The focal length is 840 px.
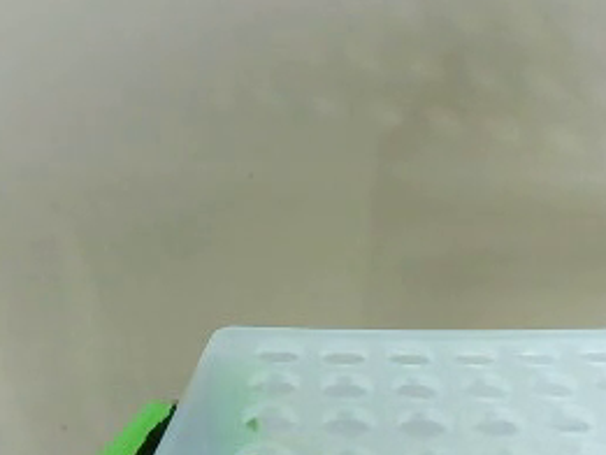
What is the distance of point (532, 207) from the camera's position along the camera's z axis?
175mm

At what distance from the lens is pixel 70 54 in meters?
0.178

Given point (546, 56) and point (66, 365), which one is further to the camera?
point (66, 365)

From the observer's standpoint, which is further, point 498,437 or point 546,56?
point 546,56

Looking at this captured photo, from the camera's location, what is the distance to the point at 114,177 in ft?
0.612

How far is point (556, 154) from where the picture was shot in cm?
17.1

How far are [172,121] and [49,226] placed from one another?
4.1cm

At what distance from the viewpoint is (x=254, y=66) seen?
0.173 meters

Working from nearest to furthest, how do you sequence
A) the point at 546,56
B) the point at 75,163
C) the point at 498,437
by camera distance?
the point at 498,437
the point at 546,56
the point at 75,163

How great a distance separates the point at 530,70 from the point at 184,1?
0.073 metres

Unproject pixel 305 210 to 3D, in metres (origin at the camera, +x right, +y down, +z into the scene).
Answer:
(0.001, -0.004, 0.182)

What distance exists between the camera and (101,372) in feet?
0.673

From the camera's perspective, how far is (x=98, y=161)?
0.185 metres

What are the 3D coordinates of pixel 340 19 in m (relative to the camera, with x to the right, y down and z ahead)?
(0.008, -0.042, 0.167)

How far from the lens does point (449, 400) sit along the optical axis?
0.402 ft

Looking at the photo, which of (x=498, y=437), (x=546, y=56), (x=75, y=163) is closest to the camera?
(x=498, y=437)

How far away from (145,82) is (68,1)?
0.025m

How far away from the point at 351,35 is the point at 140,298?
7.9 cm

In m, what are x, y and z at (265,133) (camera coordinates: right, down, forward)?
(-0.008, -0.020, 0.178)

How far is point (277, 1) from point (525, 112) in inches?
2.20

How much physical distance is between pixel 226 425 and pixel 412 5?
0.303ft

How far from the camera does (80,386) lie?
8.17 inches
